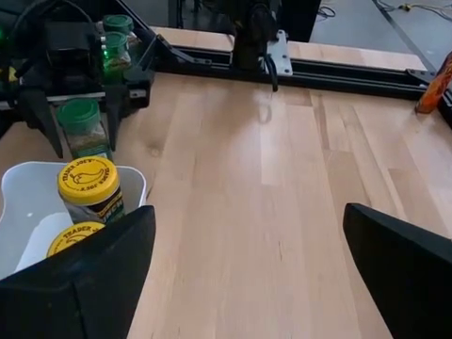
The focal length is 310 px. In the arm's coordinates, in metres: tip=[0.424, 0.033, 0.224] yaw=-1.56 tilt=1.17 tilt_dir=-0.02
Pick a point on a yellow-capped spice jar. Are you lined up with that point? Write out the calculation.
Yellow-capped spice jar: pixel (88, 177)
Going straight down, the gripper lands: below the picture
Error right in the picture ~ -0.109 m
Error up in the picture ~ 0.112 m
Picture right, in the arm's axes = (cos(yaw), sin(yaw)) = (cos(-1.56), sin(-1.56)) = (0.011, -1.000)
Picture up, in the arm's axes = (-sin(yaw), cos(yaw)) = (1.000, 0.011)
Move = error right * picture right + error up * picture up = -0.109 * (0.011, -1.000) + 0.112 * (1.000, 0.011) = (0.111, 0.110) m
Target = tip + move = (0.424, 0.033) + (0.111, 0.110) = (0.535, 0.143) m
Distance to move = sqrt(0.111**2 + 0.110**2) = 0.156 m
Lined up (within 0.02 m)? 0.156 >= 0.02, so no
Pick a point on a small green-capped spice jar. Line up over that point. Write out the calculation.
Small green-capped spice jar: pixel (78, 114)
Going straight down, the gripper lands: below the picture
Error right in the picture ~ -0.141 m
Error up in the picture ~ 0.191 m
Picture right, in the arm's axes = (cos(yaw), sin(yaw)) = (cos(-1.56), sin(-1.56)) = (0.011, -1.000)
Picture up, in the arm's axes = (-sin(yaw), cos(yaw)) = (1.000, 0.011)
Move = error right * picture right + error up * picture up = -0.141 * (0.011, -1.000) + 0.191 * (1.000, 0.011) = (0.189, 0.143) m
Target = tip + move = (0.424, 0.033) + (0.189, 0.143) = (0.613, 0.176) m
Distance to move = sqrt(0.189**2 + 0.143**2) = 0.237 m
Lined up before moving (within 0.02 m)? 0.237 >= 0.02, so no
